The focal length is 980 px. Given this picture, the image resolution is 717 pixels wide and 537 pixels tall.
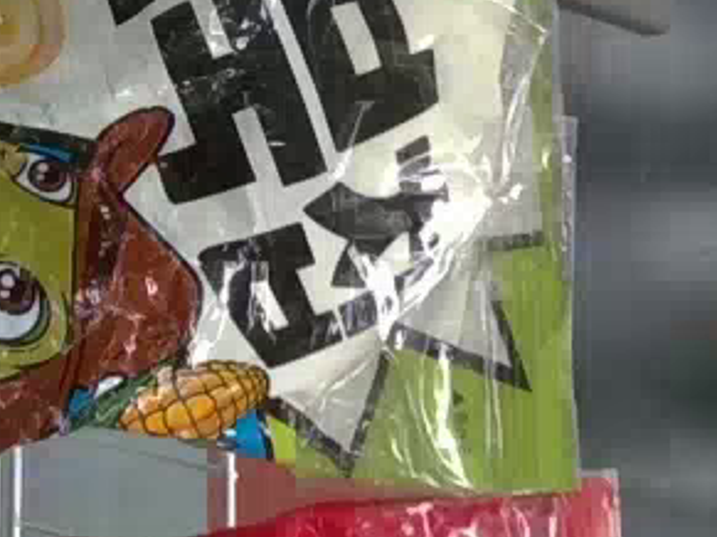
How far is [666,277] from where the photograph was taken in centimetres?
398.4

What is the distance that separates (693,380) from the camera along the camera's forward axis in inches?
167.54

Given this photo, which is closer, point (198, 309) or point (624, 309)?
point (198, 309)

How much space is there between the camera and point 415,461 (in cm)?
18.9

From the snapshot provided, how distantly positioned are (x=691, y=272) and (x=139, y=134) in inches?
169.57

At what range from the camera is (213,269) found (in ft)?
0.558

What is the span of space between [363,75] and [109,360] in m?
0.068

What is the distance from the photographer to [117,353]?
169 millimetres

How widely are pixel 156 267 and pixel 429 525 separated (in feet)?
0.246

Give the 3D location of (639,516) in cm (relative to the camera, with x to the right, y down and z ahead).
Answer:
(104.0, 91.5, 376.3)

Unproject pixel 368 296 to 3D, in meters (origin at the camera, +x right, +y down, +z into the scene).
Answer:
(0.002, 0.005, 0.179)

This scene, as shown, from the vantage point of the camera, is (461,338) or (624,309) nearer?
(461,338)

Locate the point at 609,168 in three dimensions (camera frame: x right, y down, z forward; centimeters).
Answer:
(89.6, -36.0, 348.7)

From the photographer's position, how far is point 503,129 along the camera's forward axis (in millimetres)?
185

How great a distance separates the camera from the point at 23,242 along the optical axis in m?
0.164

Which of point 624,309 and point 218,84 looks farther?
point 624,309

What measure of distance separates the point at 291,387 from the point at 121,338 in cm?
3.2

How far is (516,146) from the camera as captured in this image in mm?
186

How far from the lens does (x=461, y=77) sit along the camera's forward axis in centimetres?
18.2

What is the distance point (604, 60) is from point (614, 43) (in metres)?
0.132

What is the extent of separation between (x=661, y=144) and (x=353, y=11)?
397.1cm
